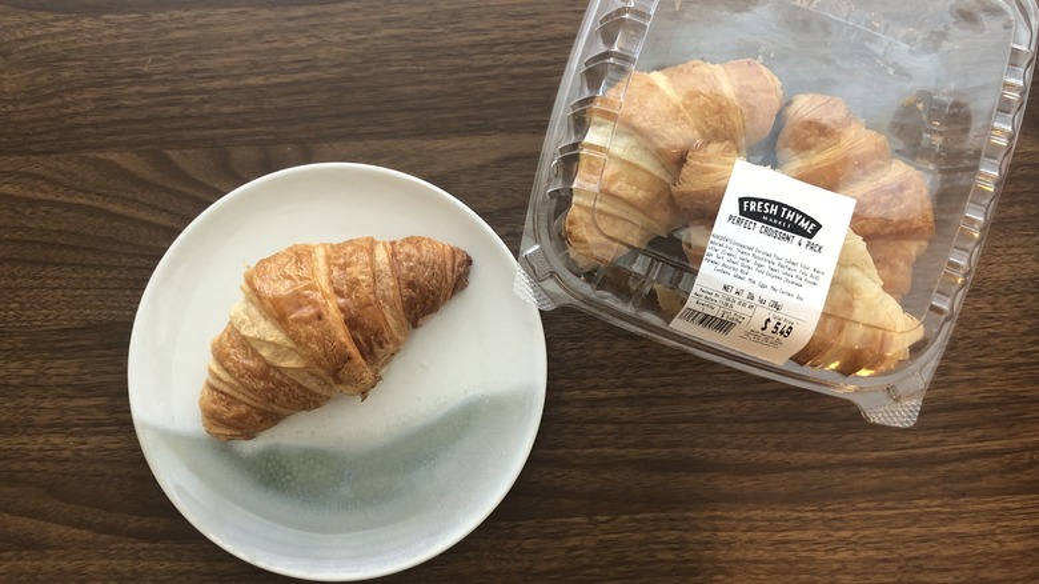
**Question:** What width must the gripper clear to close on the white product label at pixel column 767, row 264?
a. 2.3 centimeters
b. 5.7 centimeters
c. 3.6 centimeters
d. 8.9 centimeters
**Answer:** b. 5.7 centimeters

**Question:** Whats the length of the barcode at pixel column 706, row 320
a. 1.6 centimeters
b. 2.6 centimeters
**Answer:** b. 2.6 centimeters

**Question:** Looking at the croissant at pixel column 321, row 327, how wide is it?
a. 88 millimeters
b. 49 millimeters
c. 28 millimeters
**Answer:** a. 88 millimeters

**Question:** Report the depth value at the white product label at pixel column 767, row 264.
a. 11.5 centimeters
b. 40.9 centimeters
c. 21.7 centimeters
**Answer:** b. 40.9 centimeters

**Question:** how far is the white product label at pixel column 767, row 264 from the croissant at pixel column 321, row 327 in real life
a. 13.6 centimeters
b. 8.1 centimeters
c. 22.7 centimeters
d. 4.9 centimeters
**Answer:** c. 22.7 centimeters

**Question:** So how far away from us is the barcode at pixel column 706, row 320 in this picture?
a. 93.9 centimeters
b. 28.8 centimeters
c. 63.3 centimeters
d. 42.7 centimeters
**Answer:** d. 42.7 centimeters

